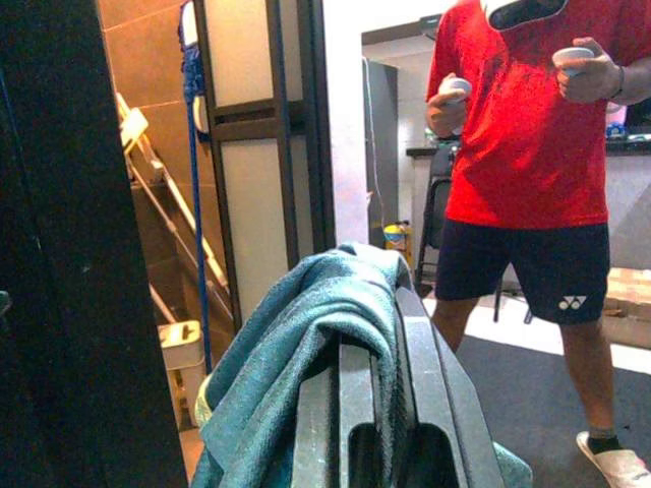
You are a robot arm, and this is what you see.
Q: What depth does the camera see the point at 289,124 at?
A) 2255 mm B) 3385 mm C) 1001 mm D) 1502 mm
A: C
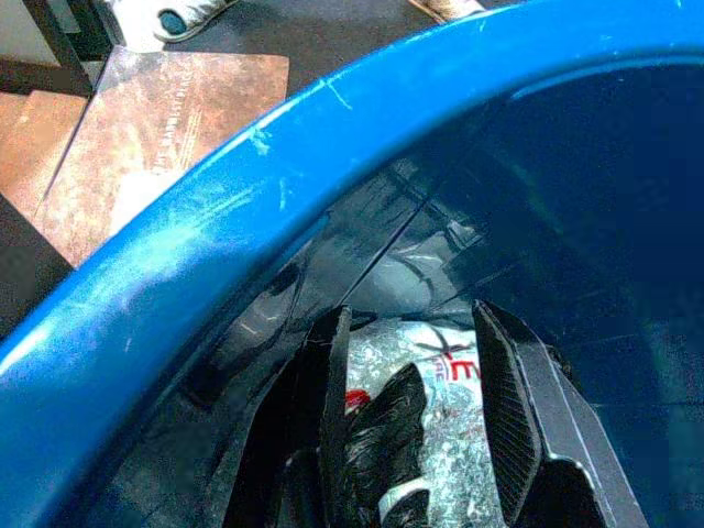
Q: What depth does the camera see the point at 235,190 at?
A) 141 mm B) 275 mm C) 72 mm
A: C
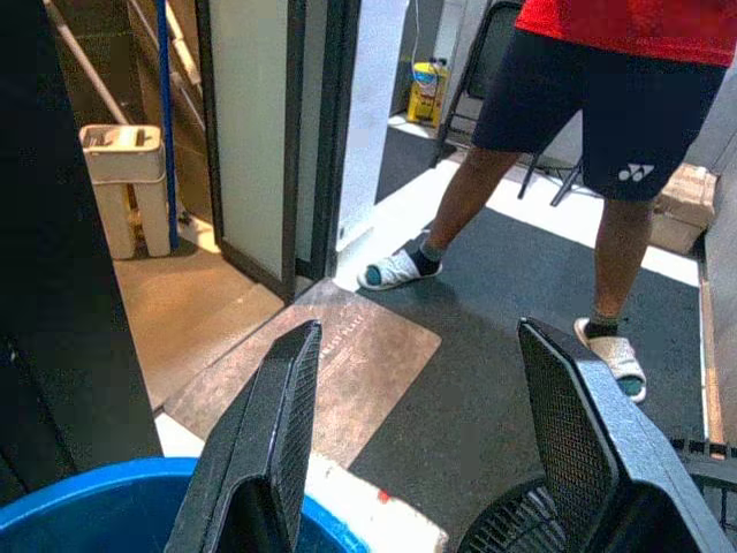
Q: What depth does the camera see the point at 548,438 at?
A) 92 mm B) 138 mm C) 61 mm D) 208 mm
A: A
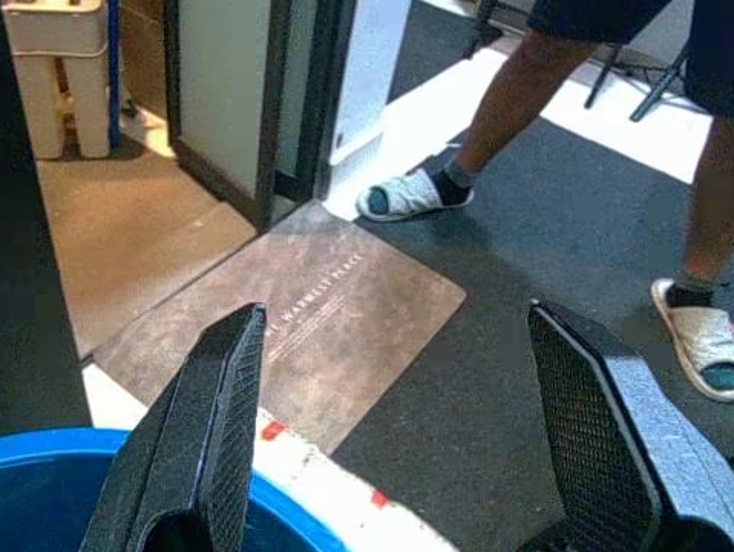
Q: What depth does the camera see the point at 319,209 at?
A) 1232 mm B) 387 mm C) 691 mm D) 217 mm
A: A
